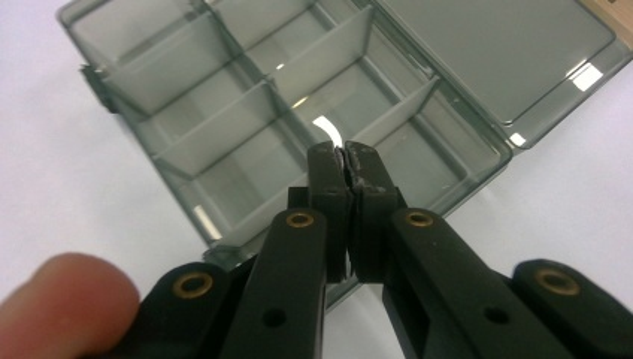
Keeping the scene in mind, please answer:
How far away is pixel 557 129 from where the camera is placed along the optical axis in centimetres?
18.3

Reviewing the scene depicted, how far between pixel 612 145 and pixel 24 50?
360 mm

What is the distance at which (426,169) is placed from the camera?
18.0 cm

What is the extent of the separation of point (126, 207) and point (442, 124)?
0.19m

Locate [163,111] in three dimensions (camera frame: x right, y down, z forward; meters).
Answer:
(-0.091, -0.041, 0.194)

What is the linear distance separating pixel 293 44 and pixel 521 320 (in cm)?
18.9

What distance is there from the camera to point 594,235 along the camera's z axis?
0.557ft

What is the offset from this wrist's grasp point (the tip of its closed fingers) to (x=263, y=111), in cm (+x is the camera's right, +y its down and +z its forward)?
(-3.7, -4.2, 5.9)

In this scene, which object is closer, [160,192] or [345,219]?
[345,219]

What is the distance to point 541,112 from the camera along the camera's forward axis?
0.18 meters

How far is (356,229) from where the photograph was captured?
0.272 ft

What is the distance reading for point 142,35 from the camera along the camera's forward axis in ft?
0.66

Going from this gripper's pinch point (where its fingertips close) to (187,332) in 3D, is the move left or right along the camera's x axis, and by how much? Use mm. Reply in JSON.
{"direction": "left", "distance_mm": 29}

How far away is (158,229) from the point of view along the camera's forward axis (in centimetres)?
18.0

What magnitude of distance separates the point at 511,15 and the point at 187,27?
188 mm

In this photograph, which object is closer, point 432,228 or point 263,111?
point 432,228

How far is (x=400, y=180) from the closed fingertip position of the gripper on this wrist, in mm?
78

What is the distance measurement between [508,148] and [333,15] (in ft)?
0.43

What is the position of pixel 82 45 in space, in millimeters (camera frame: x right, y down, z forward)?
(-120, -68, 165)

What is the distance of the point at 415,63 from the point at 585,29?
4.03 inches

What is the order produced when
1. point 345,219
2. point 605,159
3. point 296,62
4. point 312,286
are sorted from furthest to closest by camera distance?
point 605,159 → point 296,62 → point 345,219 → point 312,286

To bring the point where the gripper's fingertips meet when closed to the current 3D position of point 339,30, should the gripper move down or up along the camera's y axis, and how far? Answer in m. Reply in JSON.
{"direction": "up", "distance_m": 0.078}

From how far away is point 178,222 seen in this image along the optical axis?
18.0cm

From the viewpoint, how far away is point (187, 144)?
0.15 m

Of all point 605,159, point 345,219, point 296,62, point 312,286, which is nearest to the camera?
point 312,286

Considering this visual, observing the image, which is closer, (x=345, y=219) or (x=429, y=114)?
(x=345, y=219)

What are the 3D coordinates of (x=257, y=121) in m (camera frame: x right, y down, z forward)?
(-0.032, -0.031, 0.177)
